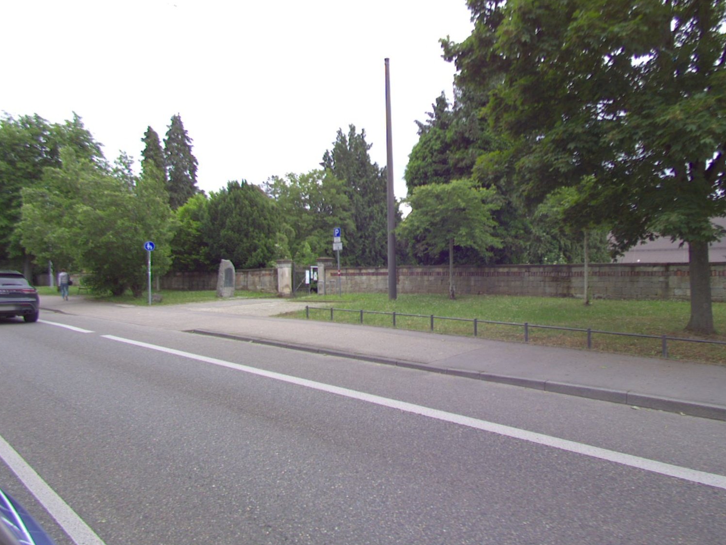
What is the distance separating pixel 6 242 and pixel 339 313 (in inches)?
2352

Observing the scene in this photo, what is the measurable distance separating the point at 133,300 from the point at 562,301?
19460 millimetres

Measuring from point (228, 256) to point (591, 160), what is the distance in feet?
85.6

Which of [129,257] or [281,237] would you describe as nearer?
[129,257]

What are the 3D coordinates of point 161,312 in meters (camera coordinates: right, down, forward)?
(-7.09, 1.38, 17.58)

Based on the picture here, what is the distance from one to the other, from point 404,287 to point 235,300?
8.23 metres

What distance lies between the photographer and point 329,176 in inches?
2227

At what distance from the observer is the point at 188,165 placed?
197 ft

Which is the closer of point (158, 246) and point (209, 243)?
point (158, 246)

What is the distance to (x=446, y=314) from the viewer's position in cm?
1350

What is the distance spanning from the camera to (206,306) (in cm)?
1982

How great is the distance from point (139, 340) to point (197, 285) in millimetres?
25220

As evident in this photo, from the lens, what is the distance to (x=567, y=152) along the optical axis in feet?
24.5

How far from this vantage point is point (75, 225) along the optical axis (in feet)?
77.5

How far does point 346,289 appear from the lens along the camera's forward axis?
24970 millimetres

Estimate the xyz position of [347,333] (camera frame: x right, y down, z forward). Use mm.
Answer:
(-315, 1277, 10572)

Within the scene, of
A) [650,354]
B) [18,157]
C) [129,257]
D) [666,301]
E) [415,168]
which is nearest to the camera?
[650,354]

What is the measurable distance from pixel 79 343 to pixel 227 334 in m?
2.90

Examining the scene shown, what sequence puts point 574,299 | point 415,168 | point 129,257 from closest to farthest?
1. point 574,299
2. point 415,168
3. point 129,257

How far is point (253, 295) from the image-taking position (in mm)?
27114

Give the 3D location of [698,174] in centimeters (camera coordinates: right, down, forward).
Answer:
(632, -179, 869)

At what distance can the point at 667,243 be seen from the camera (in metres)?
66.5

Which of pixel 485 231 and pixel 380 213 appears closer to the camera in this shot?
pixel 485 231
